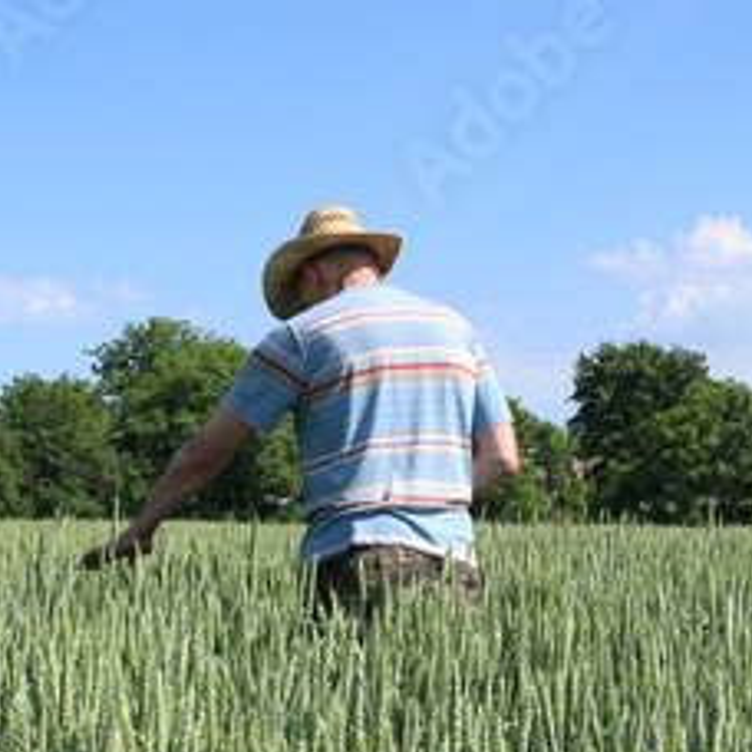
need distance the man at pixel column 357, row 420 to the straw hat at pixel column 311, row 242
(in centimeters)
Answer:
~45.0 cm
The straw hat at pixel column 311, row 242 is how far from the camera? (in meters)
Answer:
Its depth is about 4.205 m.
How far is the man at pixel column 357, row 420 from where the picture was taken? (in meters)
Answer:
Somewhere near 4.047 m.
